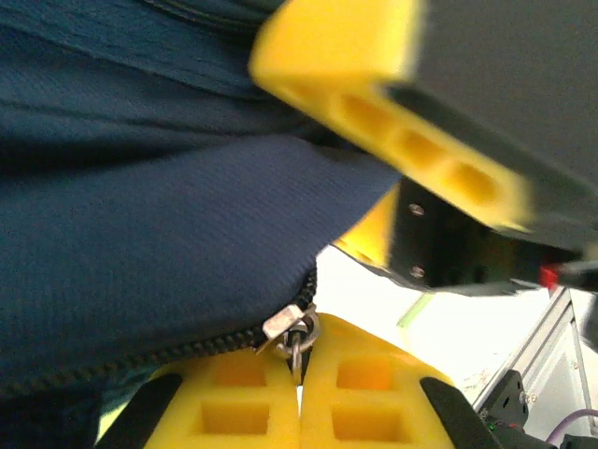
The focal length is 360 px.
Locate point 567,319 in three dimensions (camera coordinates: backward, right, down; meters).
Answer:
(-0.557, 0.420, 0.148)

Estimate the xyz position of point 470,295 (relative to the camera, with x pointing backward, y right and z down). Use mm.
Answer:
(-131, 63, 26)

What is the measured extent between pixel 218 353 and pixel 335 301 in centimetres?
21.1

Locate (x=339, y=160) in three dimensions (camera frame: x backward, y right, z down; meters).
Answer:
(-0.079, 0.009, -0.014)

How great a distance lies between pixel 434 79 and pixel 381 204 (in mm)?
101

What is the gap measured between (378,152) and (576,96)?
0.03 metres

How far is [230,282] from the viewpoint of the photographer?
6.2cm

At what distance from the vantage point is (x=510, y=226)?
0.219 ft

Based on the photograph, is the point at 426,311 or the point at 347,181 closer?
the point at 347,181

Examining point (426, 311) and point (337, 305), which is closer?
point (337, 305)

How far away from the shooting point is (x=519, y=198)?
58mm

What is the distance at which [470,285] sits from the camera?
120mm

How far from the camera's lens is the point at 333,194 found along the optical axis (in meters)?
0.08

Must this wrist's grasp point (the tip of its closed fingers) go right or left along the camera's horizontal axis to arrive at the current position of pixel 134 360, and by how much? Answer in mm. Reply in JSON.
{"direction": "left", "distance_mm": 27}

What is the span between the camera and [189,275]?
6.0cm

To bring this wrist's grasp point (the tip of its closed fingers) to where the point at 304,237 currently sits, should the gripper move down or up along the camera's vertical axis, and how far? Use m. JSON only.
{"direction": "up", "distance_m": 0.027}

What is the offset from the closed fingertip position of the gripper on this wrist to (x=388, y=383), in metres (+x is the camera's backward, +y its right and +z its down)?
(0.030, 0.015, -0.001)

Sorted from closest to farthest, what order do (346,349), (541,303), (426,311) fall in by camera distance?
(346,349) < (426,311) < (541,303)

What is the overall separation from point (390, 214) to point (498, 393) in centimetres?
37.3

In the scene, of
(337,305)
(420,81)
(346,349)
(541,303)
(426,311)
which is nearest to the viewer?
(420,81)

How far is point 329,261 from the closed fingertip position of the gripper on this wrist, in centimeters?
17.3

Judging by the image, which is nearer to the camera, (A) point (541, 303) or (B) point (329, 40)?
(B) point (329, 40)

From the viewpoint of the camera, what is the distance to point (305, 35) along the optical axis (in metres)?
0.07

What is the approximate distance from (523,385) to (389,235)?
45.1 centimetres

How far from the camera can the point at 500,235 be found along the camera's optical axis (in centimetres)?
10.8

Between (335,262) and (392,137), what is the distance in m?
0.21

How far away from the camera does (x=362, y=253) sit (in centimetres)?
14.8
